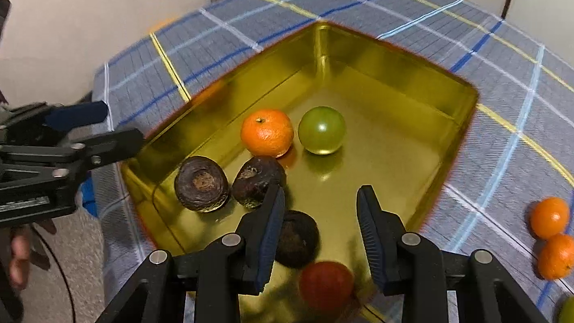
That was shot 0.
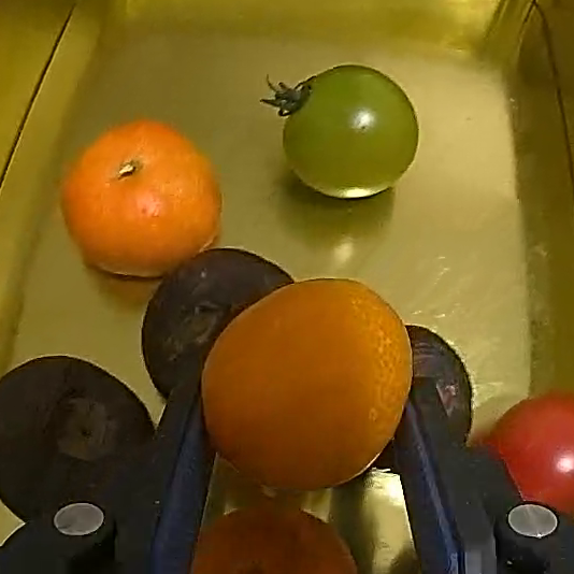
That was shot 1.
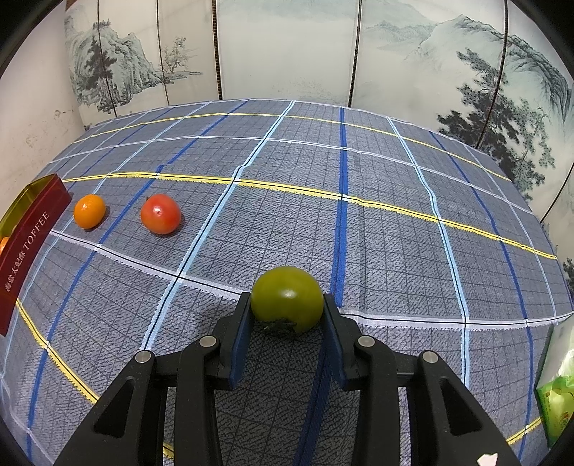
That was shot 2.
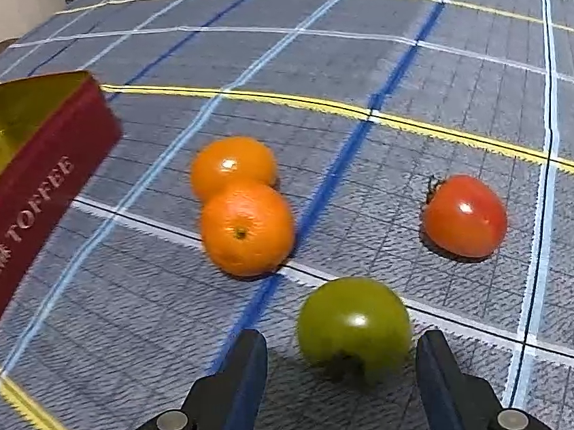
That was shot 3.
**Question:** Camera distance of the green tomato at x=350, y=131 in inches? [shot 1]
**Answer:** 6.6 inches or so.

